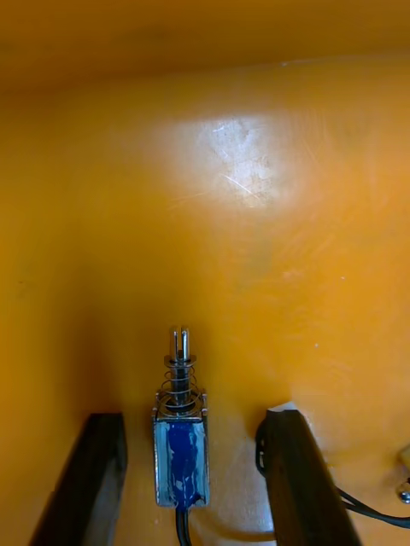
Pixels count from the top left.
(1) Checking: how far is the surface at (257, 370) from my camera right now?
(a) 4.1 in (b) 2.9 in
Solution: a
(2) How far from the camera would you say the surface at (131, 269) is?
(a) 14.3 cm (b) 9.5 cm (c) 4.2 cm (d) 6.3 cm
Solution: b
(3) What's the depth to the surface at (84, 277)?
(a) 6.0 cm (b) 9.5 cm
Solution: b
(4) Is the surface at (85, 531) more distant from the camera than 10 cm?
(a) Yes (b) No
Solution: b
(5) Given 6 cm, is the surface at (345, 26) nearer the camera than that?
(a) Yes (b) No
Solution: b
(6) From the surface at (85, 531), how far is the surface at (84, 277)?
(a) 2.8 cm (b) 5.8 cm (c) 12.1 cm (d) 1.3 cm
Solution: b
